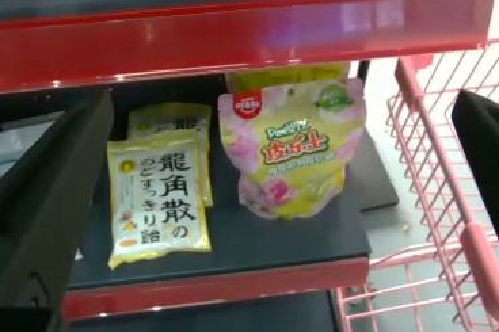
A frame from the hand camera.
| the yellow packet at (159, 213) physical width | 0.121 meters |
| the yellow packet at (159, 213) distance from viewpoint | 0.599 meters |
